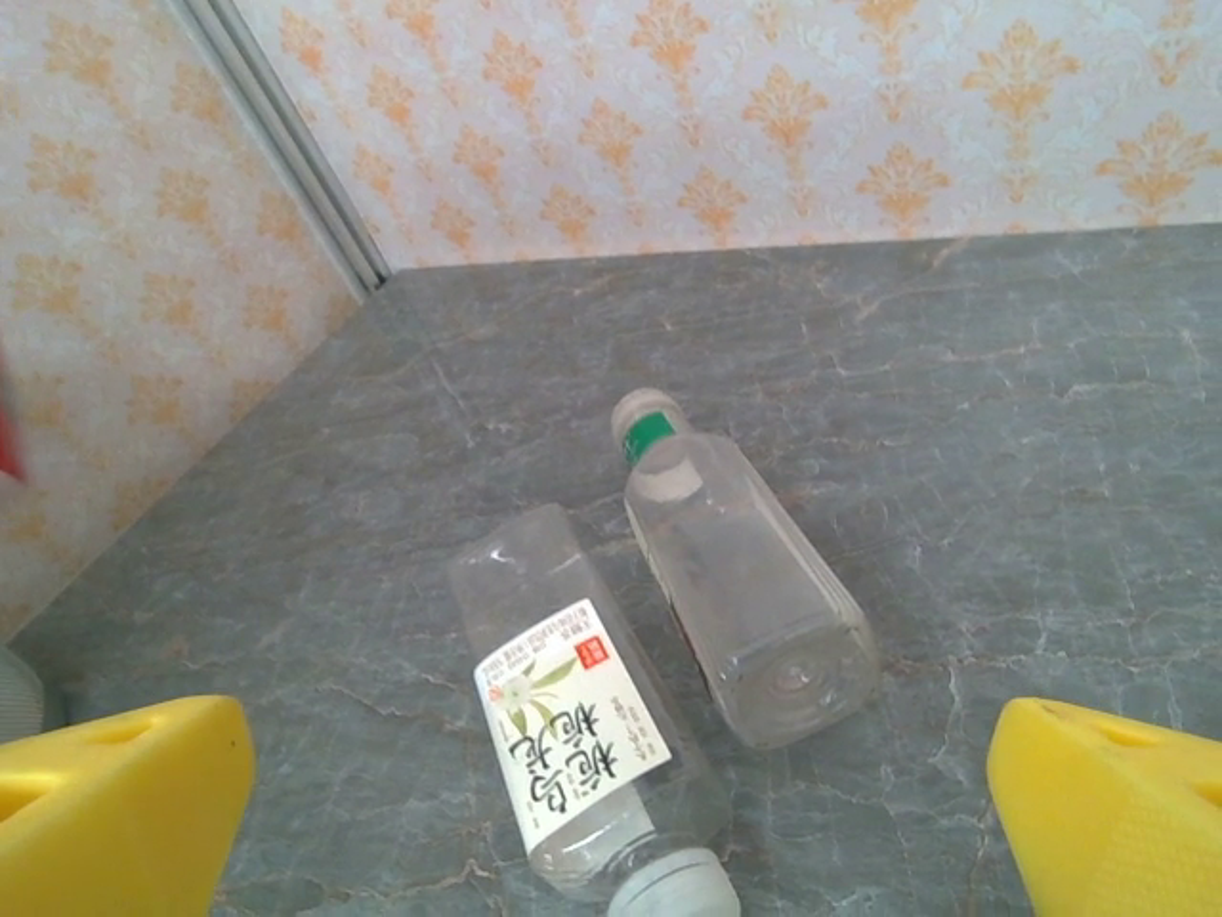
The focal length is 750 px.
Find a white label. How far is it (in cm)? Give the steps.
Pixel: (575, 730)
Endpoints: (499, 755), (633, 684)
Size in the image = √((633 − 499)² + (755 − 684)²) = 152 px
Physical size ≈ 5.6 cm
Depth = focal length × physical size ÷ size in the image = 750 × 5.6 ÷ 152 = 27.6 cm
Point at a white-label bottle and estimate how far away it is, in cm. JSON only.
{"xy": [778, 635], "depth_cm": 25.0}
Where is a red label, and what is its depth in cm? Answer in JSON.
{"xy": [592, 650], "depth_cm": 29.1}
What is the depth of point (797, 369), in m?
0.455
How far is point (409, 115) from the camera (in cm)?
66.4
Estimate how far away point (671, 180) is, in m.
0.583
